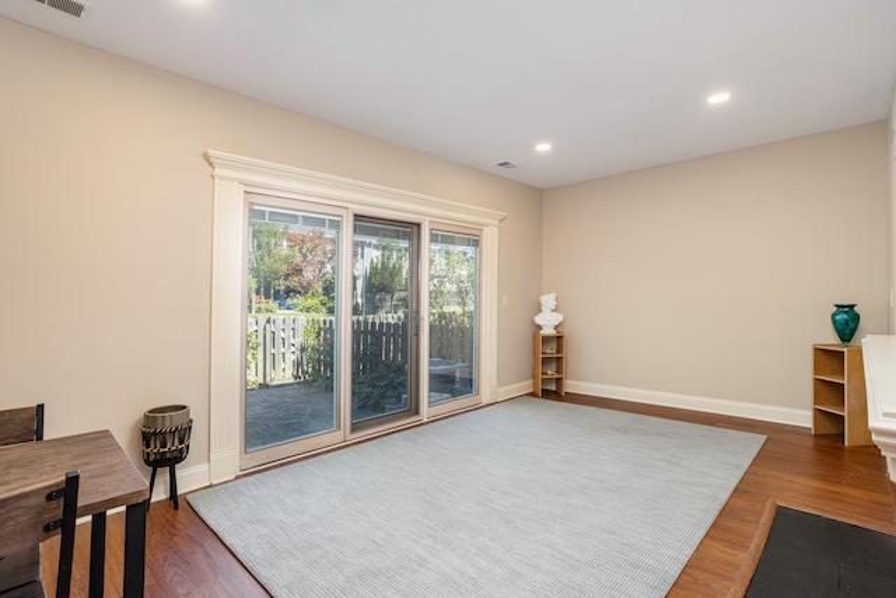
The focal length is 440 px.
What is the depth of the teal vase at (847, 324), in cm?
374.8
